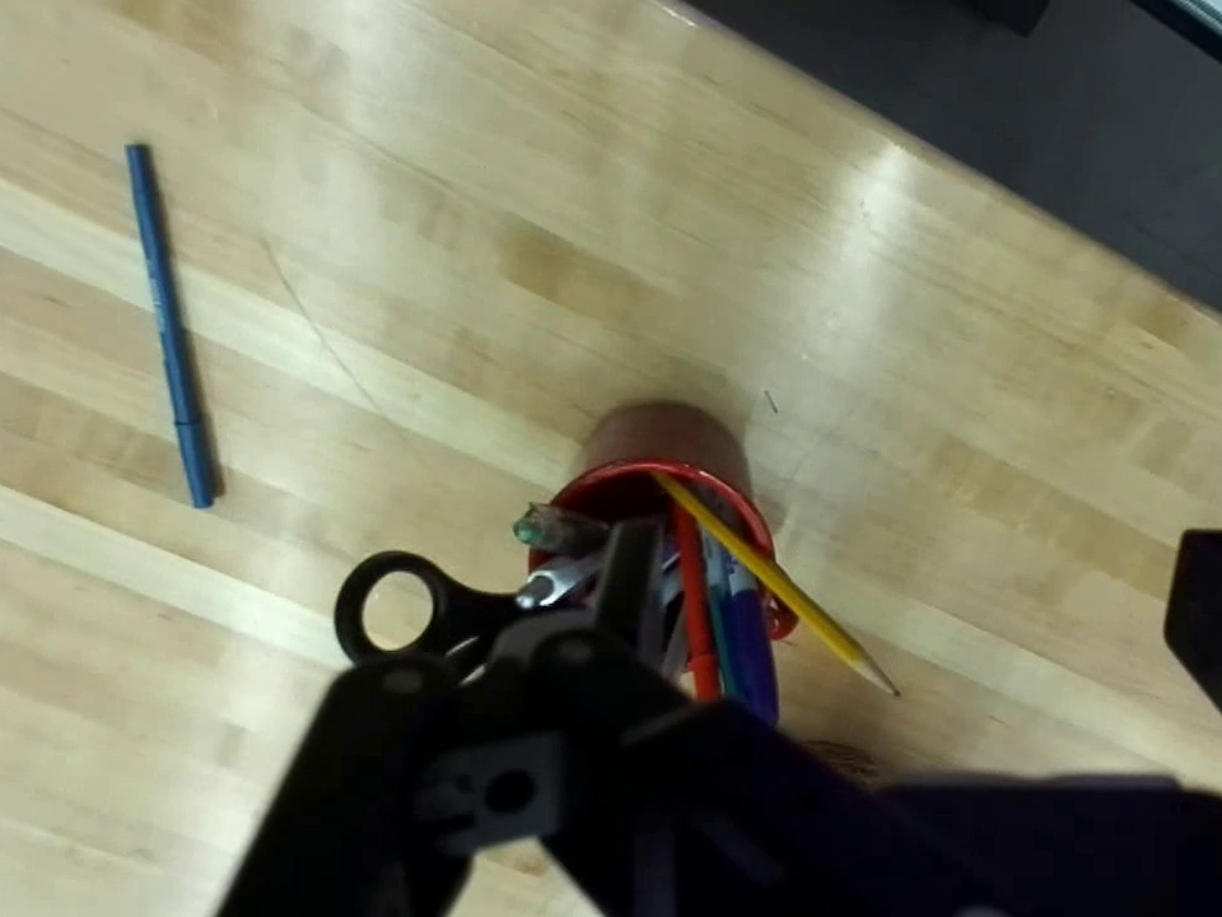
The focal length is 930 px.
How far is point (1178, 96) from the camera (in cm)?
127.3
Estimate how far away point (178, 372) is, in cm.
38.4
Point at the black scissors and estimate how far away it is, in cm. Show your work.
Position in the image: (474, 613)
Endpoints: (336, 601), (508, 625)
Apparent span = √((508 - 336)² + (625 - 601)²) = 174 px
Actual span ≈ 5.7 cm
Depth = focal length × actual span / apparent span = 930 × 5.7 / 174 = 30.5 cm
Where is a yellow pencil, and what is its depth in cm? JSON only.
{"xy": [745, 552], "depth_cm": 33.6}
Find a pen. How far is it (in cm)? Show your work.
Position in the image: (145, 199)
Endpoints: (134, 144), (206, 505)
Apparent span = √((206 - 134)² + (505 - 144)²) = 368 px
Actual span ≈ 14.8 cm
Depth = focal length × actual span / apparent span = 930 × 14.8 / 368 = 37.4 cm
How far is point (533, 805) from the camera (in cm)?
11.3
